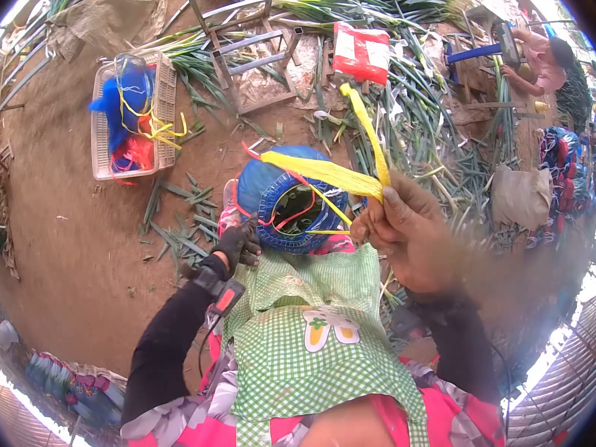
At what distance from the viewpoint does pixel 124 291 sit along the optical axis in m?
1.17

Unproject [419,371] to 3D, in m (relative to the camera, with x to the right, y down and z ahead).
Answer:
(0.169, 0.201, 0.232)

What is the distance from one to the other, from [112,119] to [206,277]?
41.34 inches

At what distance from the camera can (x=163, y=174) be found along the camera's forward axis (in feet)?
3.44

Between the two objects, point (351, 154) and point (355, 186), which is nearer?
point (355, 186)

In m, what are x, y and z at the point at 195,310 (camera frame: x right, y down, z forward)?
(-0.162, 0.140, 0.320)

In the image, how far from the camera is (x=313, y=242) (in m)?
0.58

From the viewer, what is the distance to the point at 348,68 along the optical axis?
2.596ft

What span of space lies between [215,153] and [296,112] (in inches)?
18.28

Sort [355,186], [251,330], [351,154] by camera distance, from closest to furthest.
[355,186] < [251,330] < [351,154]

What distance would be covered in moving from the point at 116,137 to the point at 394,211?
4.087 feet

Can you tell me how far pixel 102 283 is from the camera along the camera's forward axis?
1.13 m

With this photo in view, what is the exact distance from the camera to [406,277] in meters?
0.20

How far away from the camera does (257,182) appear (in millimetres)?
524

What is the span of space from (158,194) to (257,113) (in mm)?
684

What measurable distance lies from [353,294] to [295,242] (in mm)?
186

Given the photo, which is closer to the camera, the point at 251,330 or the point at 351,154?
the point at 251,330

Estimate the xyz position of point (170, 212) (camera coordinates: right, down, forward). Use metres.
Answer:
(-0.709, -0.062, 1.135)

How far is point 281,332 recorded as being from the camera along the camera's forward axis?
0.24m

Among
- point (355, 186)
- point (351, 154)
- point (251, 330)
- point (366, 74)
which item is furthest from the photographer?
point (351, 154)

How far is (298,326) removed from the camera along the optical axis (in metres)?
0.25

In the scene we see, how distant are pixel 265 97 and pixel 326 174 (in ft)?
3.34
